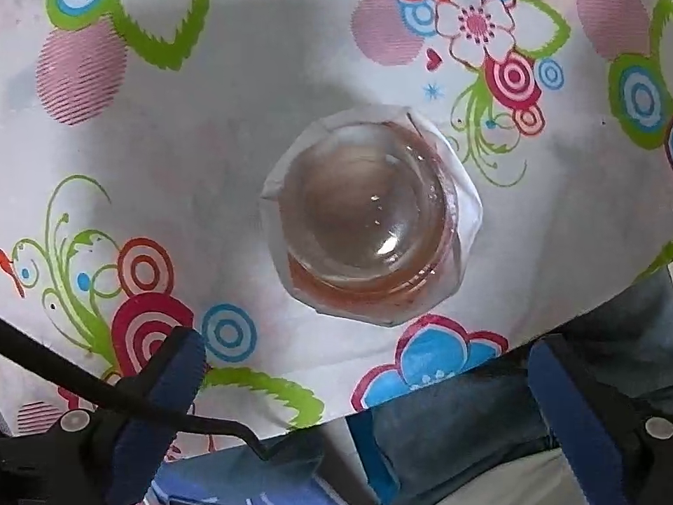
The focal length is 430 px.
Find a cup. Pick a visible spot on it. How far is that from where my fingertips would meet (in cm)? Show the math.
Where the fingertips would meet: at (363, 326), depth ≈ 13.1 cm
Cup: at (371, 227), depth ≈ 12.1 cm
Ahead = object depth - fingertip depth = 12.1 - 13.1 = -1.0 cm
Right of the fingertips ≈ 0.2 cm
Down from the fingertips ≈ -3.1 cm
Total distance = √(ahead² + right² + down²) = √((-1.0)² + 0.2² + (-3.1)²) = 3.3 cm
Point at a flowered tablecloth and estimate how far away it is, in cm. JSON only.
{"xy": [233, 61], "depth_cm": 18.2}
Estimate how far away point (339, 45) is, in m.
0.19
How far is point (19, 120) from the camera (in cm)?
17.2
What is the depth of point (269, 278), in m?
0.19
